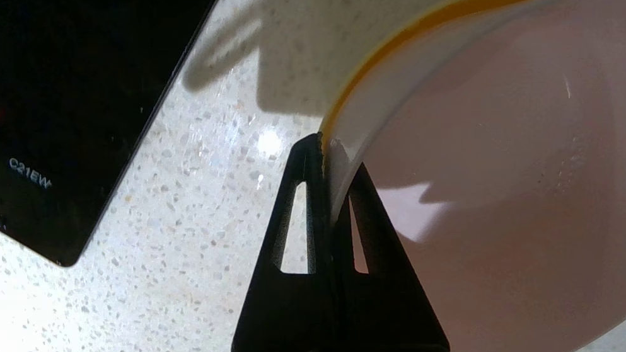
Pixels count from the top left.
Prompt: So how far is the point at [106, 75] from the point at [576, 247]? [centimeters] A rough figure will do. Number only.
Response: 20

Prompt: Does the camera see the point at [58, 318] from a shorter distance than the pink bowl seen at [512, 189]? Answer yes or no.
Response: No

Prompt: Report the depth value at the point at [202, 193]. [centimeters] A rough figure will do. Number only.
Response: 19

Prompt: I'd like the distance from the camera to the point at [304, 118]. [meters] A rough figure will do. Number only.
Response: 0.18

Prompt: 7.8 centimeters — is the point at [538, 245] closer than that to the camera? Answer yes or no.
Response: No

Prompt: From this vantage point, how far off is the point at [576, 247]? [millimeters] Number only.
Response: 162

